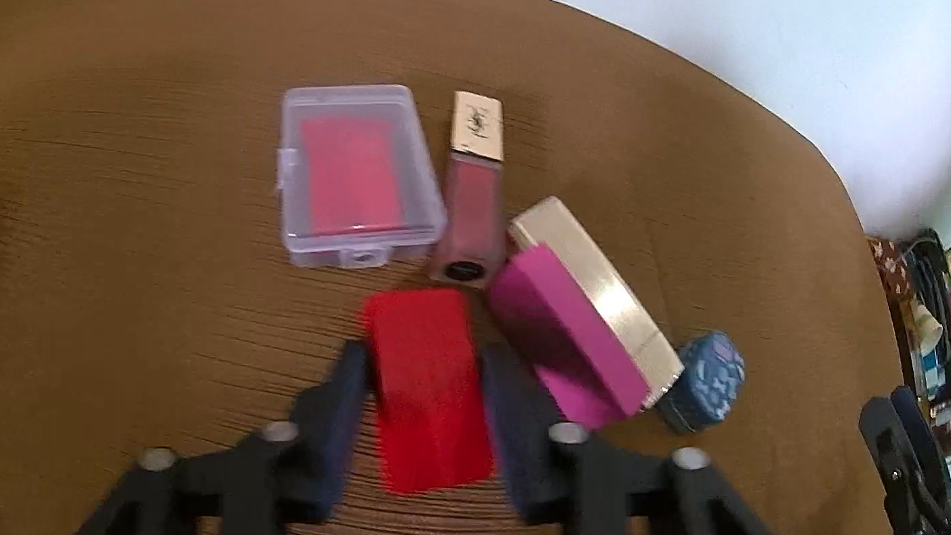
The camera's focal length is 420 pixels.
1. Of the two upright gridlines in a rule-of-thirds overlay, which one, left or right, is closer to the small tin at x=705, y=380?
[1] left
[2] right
2
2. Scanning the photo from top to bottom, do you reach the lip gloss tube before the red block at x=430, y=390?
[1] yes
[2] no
1
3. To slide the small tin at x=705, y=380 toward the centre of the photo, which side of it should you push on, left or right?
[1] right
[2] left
1
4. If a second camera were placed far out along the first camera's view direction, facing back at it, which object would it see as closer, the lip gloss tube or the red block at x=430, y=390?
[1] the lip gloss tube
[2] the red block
1
